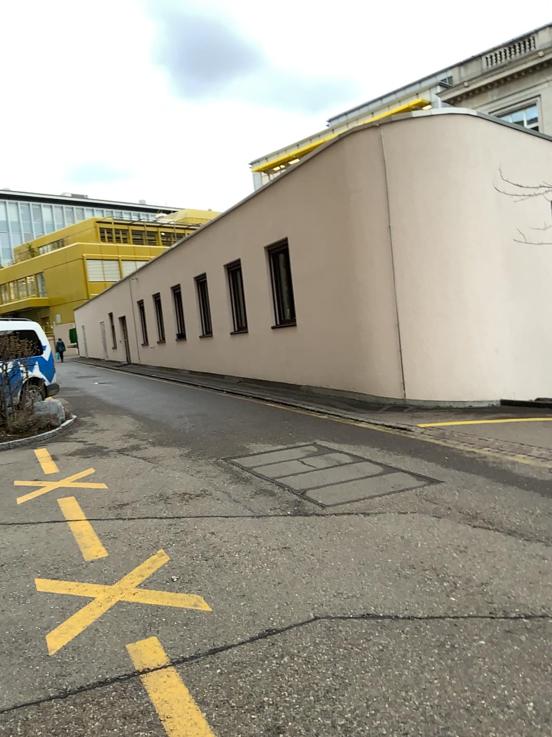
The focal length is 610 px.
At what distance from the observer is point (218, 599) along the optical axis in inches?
127

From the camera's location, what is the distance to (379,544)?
3.85 metres

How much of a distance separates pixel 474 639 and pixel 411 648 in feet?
0.96

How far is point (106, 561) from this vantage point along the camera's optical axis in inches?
149

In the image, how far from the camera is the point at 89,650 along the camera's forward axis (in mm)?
2762

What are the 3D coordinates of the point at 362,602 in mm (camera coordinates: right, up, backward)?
(444, -1221, -3094)

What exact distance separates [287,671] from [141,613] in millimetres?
876

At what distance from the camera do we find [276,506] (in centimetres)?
474

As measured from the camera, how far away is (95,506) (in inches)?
195

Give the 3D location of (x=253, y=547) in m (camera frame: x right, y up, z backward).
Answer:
(-0.14, -1.20, -3.93)

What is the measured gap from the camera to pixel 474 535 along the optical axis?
12.7 ft

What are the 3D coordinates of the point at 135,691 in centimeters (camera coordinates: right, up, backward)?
(-57, -134, -248)

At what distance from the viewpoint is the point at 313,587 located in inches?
130

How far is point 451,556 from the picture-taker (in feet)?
11.8
